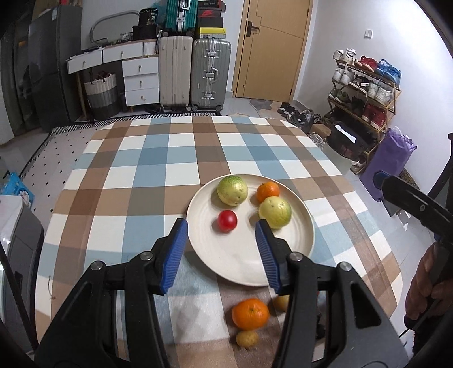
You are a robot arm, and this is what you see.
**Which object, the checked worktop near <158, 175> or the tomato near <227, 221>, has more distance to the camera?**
checked worktop

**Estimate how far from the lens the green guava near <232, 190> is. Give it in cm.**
26.1

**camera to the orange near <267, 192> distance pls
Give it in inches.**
11.0

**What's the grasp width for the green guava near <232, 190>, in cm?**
4.8

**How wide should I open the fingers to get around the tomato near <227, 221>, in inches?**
1.2

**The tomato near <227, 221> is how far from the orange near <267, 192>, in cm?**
8.6

